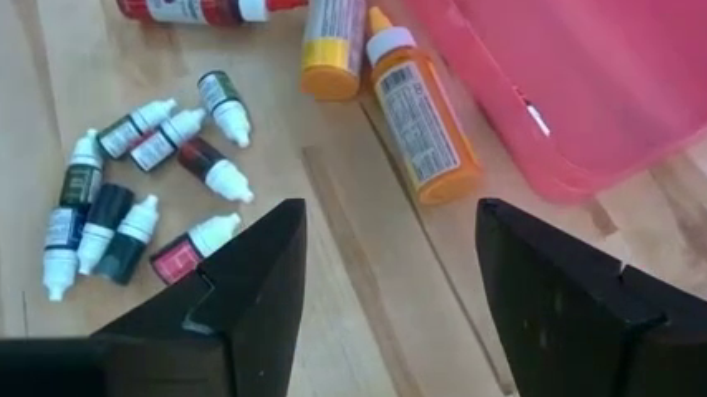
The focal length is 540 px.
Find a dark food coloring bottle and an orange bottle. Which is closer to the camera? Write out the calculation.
Dark food coloring bottle: at (201, 157), depth ≈ 29.2 cm
Orange bottle: at (444, 171), depth ≈ 25.3 cm
Depths: 25.3 < 29.2
Closer to the camera: orange bottle
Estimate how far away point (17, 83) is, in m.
0.350
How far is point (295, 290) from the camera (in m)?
0.092
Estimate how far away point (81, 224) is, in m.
0.286
